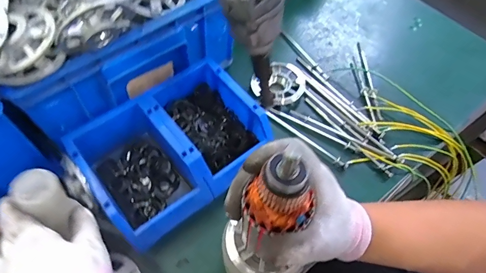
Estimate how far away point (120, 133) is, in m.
0.380
